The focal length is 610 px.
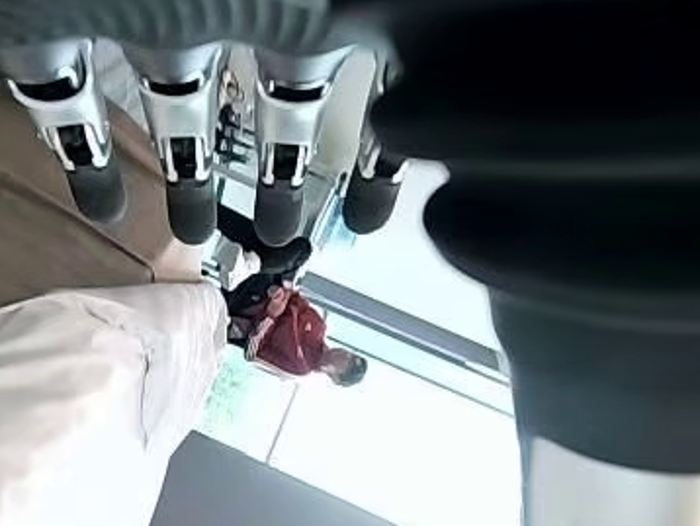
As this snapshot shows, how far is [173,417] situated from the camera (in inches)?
27.08

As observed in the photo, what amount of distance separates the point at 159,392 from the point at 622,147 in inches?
24.85

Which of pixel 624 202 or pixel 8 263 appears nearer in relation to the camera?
pixel 624 202

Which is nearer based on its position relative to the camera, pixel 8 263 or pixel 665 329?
pixel 665 329

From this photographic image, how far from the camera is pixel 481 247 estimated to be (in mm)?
67

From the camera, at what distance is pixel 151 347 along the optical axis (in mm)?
580

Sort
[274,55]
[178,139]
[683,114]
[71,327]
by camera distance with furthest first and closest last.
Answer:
[71,327] > [178,139] > [274,55] > [683,114]

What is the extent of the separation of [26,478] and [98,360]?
122 mm

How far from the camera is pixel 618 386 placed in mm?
65

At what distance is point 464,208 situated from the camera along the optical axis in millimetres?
68

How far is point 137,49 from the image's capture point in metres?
0.100

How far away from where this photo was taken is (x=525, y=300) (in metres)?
0.066

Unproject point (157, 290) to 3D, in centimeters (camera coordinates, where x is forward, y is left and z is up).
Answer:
(61.0, 19.9, -2.7)

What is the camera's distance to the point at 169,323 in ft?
1.970

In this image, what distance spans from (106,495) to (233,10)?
2.126 ft

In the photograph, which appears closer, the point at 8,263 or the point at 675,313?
the point at 675,313

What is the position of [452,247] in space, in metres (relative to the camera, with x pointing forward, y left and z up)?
(0.071, -0.011, 0.002)

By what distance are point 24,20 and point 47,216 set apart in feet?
1.937

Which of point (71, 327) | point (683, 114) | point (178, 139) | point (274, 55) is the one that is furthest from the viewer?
point (71, 327)

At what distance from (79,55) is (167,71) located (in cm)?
1.9

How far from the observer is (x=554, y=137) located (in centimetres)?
5.7

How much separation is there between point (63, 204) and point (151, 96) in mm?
547

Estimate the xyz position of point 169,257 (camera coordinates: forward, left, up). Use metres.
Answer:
(0.657, 0.200, 0.008)
